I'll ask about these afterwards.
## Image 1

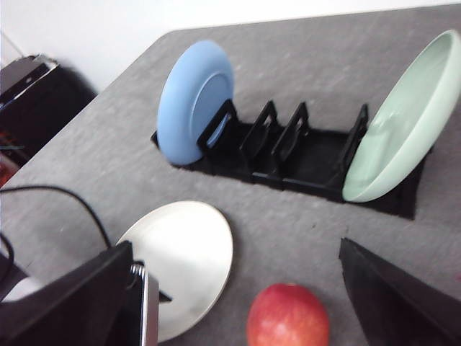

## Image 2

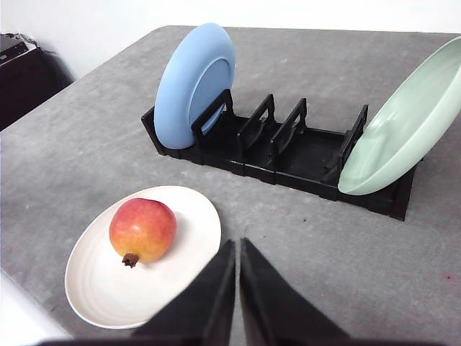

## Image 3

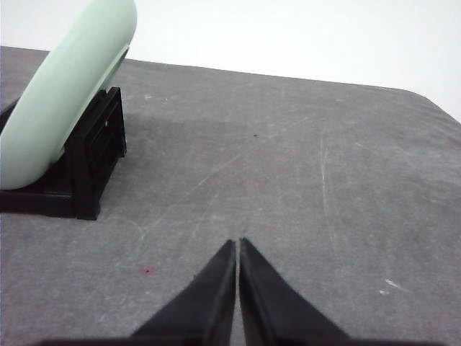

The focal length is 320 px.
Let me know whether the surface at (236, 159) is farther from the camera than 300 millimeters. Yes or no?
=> Yes
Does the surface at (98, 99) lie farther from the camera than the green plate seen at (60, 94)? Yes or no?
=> Yes
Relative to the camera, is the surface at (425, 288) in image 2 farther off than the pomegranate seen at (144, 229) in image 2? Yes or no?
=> No
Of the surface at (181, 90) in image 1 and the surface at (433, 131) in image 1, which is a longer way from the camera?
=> surface at (181, 90) in image 1
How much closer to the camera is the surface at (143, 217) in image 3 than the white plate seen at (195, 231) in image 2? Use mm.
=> 144
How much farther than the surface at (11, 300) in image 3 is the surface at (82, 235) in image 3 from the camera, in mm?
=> 54
